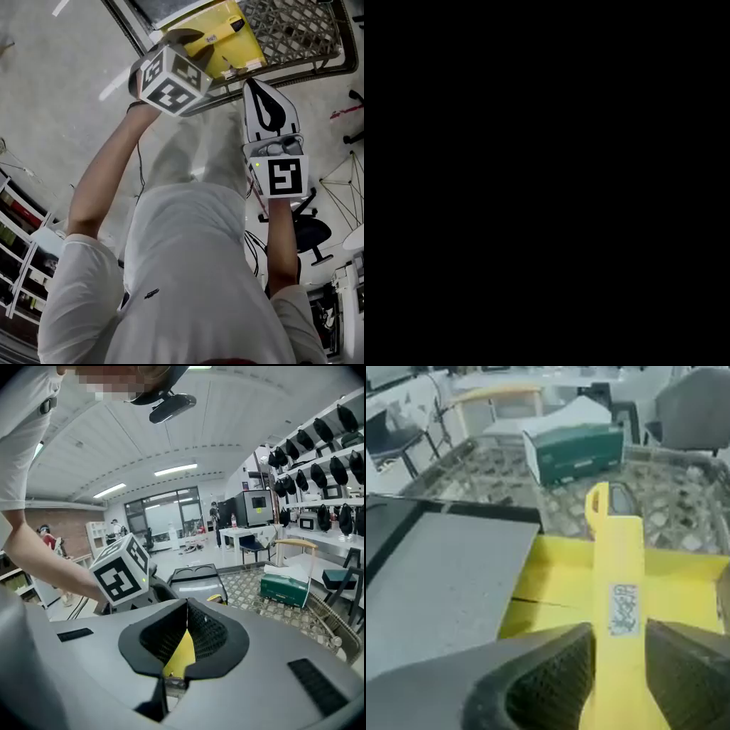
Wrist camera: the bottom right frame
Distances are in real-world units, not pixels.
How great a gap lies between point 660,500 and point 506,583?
0.28m

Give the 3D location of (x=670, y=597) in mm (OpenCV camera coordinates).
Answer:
(129, 57, 218)

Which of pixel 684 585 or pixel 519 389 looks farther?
pixel 519 389

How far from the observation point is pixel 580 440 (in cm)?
32.9

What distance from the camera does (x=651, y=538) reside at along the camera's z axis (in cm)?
29.0

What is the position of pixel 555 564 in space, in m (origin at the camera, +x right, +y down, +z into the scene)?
(0.008, 0.019, 0.262)

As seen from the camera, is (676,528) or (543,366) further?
(543,366)

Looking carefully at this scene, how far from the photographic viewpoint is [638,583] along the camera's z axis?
0.10 m

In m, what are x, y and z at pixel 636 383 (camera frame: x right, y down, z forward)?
(0.444, -0.914, 0.978)

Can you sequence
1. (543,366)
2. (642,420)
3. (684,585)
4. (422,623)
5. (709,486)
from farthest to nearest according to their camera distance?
1. (543,366)
2. (642,420)
3. (709,486)
4. (684,585)
5. (422,623)

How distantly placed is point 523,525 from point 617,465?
0.26 metres

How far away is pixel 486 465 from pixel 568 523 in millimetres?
251

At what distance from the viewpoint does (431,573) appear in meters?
0.21

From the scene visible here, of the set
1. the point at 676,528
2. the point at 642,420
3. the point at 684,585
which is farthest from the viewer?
the point at 642,420

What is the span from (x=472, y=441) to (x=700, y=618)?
59.4 centimetres

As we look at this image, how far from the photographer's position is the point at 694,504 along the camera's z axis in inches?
12.48

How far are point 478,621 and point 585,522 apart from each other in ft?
0.69

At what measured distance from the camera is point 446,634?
0.574 feet

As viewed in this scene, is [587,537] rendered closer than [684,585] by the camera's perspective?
No

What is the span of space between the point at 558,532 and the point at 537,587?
99 mm

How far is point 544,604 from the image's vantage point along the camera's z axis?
23.9cm

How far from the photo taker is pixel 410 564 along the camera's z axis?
0.22 m

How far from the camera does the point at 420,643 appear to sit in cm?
17.2
